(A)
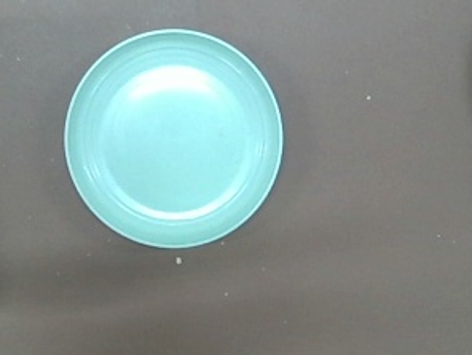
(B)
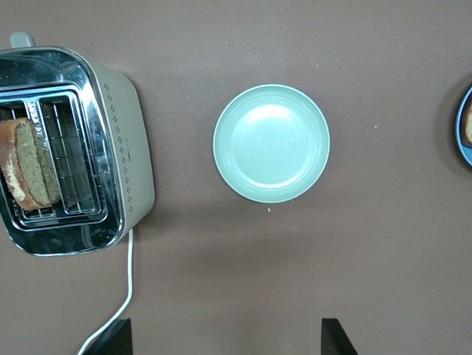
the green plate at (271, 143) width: 0.200 m.
